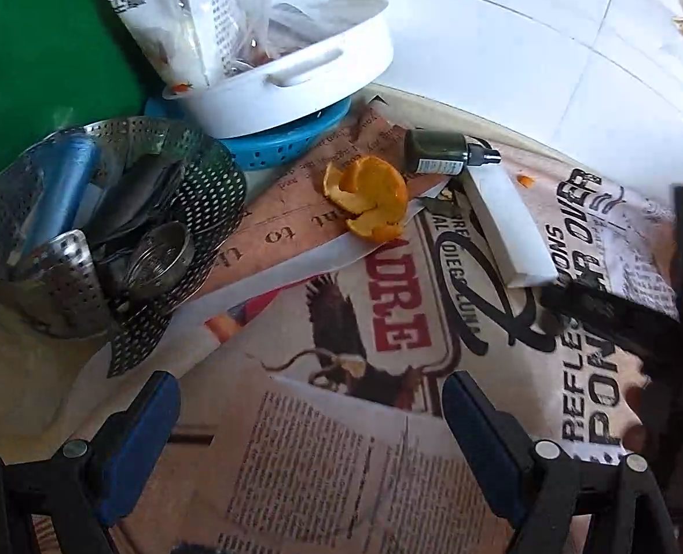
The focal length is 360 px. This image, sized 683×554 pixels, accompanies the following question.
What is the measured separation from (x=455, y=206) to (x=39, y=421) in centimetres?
34.1

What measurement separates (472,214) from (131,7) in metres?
0.307

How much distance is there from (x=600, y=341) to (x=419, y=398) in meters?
0.173

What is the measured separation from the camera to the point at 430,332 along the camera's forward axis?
0.751ft

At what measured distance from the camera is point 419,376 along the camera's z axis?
21.1cm

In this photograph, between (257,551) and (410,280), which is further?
(410,280)

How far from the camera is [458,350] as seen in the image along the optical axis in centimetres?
22.3

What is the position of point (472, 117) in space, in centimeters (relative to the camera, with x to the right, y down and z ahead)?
(12.3, -14.7, 29.1)

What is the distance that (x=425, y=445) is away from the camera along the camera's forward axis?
0.607 ft

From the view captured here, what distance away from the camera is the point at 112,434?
0.069 meters

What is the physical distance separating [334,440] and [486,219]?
0.205 m

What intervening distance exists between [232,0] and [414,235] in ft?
0.721

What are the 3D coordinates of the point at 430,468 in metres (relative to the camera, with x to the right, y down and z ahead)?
(0.053, 0.108, 0.178)

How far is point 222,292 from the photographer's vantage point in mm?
201

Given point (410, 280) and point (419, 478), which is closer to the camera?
point (419, 478)

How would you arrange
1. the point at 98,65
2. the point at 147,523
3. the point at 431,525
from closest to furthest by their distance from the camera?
the point at 147,523 → the point at 431,525 → the point at 98,65

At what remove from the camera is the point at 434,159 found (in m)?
0.279

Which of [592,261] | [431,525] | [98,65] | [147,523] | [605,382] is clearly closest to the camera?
[147,523]

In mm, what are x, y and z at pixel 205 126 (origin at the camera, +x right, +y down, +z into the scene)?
(-91, -103, 213)

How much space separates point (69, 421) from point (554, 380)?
302 mm

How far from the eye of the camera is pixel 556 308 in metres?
0.238

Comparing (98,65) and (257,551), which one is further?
(98,65)

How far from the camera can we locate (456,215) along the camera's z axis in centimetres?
29.1
